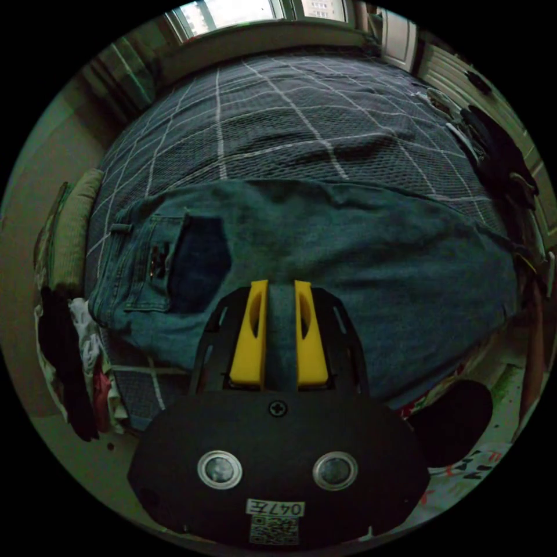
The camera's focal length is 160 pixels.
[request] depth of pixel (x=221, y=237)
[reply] Approx. 19.4 cm
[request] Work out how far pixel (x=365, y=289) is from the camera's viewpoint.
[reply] Approx. 18.2 cm
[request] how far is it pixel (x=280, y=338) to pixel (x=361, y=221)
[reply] Approx. 17.8 cm
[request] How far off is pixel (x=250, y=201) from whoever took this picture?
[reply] Approx. 19.3 cm
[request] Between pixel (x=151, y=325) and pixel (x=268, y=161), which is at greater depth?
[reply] Pixel (x=268, y=161)
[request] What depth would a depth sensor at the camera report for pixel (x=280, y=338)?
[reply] Approx. 16.3 cm
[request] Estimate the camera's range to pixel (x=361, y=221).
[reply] Approx. 19.3 cm
